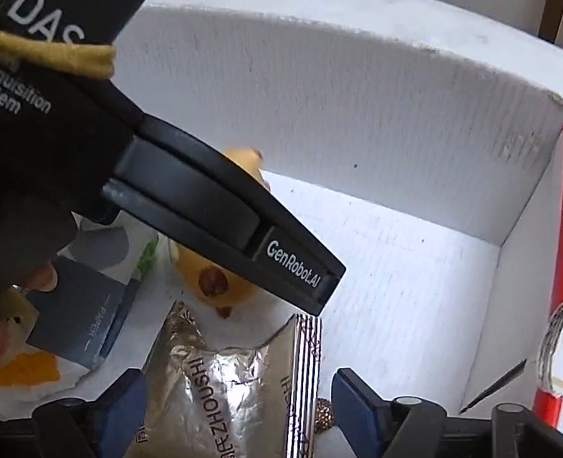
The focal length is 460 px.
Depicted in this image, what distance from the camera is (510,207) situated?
21.9 centimetres

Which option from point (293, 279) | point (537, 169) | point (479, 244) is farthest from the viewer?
point (479, 244)

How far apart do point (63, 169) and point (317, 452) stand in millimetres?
168

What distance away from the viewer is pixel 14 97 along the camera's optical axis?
2.43 inches

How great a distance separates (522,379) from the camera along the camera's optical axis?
0.129m

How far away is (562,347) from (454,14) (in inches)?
12.31

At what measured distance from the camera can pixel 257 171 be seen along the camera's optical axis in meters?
0.218

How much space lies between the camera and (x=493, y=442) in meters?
0.073

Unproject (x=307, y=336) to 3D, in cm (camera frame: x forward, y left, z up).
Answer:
(19.6, -1.2, -4.5)

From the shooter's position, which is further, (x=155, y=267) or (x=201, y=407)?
(x=155, y=267)

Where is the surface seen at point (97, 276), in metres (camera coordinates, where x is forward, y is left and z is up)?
(0.205, 0.086, -0.022)

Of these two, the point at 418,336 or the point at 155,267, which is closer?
the point at 418,336

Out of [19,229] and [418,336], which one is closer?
[19,229]

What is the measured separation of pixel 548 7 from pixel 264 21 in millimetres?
829

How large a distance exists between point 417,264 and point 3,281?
200mm

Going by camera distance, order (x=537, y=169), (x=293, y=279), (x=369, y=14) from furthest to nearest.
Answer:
(x=369, y=14)
(x=537, y=169)
(x=293, y=279)

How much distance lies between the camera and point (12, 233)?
0.318 feet

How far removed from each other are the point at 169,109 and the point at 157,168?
0.200 metres

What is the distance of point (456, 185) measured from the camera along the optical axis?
0.227 meters

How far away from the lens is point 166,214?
8.8cm

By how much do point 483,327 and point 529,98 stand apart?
4.53 inches

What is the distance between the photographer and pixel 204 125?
0.272 metres

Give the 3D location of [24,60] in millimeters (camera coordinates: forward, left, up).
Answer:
(60, 38, 27)
